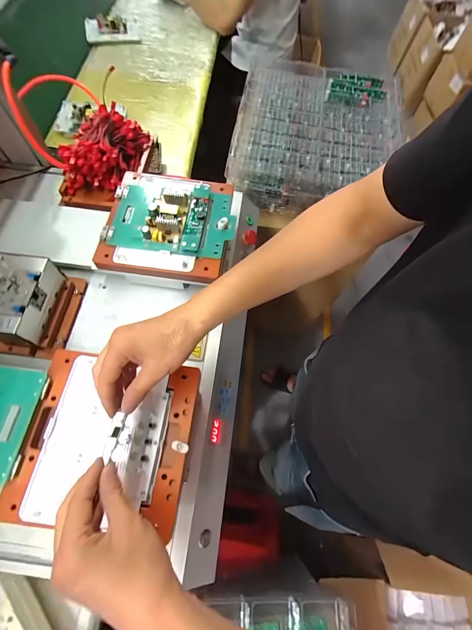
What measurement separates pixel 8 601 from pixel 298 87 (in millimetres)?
1146

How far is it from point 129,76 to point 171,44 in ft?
0.788

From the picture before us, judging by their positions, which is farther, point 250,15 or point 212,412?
point 250,15

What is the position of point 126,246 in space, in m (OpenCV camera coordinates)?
(-0.176, -0.110, 0.477)

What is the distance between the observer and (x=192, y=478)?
15.63 inches

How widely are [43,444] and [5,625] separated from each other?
301mm

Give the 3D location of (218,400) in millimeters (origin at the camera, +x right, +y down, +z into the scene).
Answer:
(-28, 134, 465)

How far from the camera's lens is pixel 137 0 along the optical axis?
3.600 feet

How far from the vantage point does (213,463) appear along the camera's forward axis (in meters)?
0.426

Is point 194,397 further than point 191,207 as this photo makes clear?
No

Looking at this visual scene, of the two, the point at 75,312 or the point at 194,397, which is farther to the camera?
the point at 75,312

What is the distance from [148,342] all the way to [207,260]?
0.673 feet

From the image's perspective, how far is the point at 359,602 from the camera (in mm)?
922

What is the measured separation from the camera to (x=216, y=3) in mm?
1064

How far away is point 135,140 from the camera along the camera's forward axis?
0.594m

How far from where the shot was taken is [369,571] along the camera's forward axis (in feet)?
2.621

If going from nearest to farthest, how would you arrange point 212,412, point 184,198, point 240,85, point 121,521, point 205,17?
1. point 121,521
2. point 212,412
3. point 184,198
4. point 205,17
5. point 240,85

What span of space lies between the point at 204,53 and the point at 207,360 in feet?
3.801

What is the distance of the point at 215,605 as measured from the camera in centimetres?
50.7

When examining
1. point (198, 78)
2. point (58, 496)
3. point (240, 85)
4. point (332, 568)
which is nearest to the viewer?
point (58, 496)

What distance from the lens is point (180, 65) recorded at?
3.282 ft

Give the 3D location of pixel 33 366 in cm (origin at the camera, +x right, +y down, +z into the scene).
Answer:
(-30.9, 7.8, 45.3)

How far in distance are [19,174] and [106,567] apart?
705 mm
